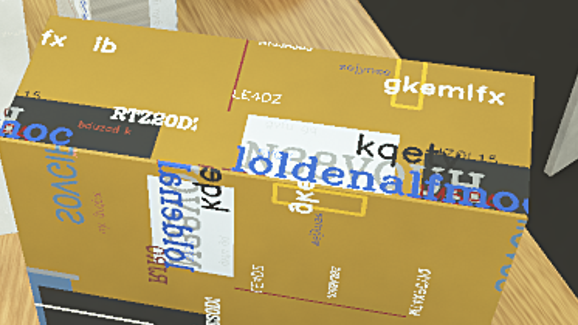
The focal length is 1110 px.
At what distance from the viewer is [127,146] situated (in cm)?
36.7

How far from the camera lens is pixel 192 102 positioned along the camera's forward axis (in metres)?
0.381

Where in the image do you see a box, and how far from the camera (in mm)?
(265,239), 384 mm

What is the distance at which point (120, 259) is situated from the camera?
1.339ft

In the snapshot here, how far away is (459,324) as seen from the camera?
0.403 m

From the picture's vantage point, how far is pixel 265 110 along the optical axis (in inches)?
14.96

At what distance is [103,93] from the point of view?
0.382 meters
